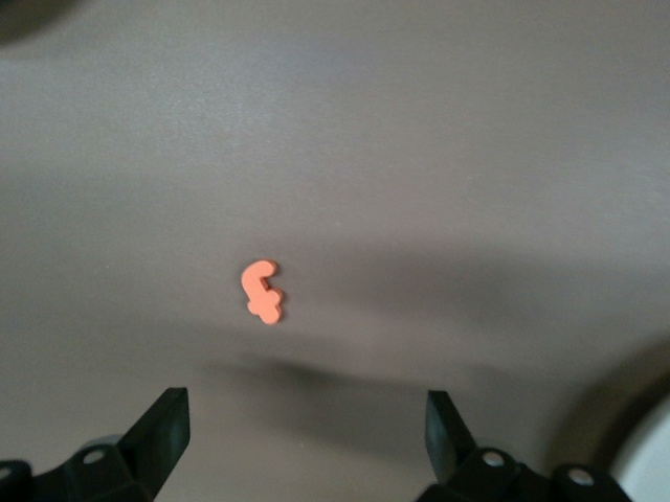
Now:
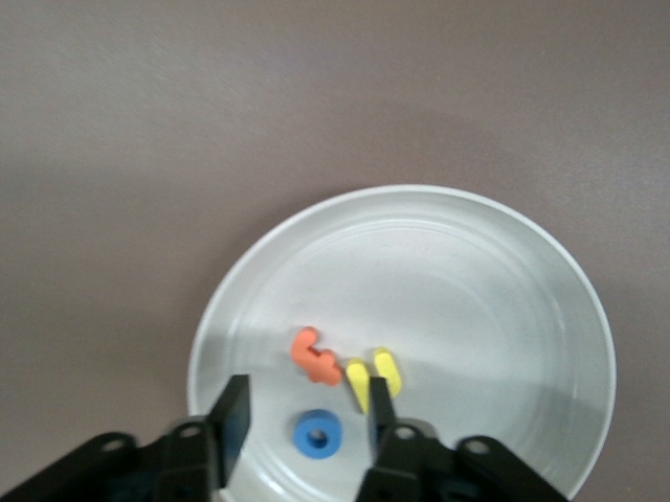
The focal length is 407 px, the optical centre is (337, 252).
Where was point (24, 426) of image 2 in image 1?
out of view
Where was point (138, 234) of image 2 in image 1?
[513, 372]
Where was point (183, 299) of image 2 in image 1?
[552, 432]
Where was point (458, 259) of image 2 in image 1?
out of view
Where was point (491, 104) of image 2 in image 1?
out of view
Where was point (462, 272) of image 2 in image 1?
out of view
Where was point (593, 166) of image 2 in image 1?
out of view
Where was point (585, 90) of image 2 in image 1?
out of view
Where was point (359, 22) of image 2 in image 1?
out of view
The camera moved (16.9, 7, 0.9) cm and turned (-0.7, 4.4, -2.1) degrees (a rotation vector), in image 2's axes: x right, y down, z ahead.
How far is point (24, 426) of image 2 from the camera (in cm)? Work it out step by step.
Same point in image 1: out of view, so can't triangulate
Depth ≈ 21.6 cm
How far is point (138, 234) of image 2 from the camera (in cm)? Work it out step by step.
Same point in image 1: (513, 372)
Lens distortion: small
Corrected for the turn = (513, 372) rotated by (0.7, -4.4, 2.1) degrees = (472, 369)
Shift in x = 472 − 138 = 334 px
Pixels from centre = 472 − 337 = 135 px
Depth = (focal length × move right − pixels from centre × move ahead) ÷ shift = (407 × 16.9 − 135 × 0.9) ÷ 334 = (6878.3 − 121.5) ÷ 334 = 6756.8 ÷ 334 = 20.2 cm
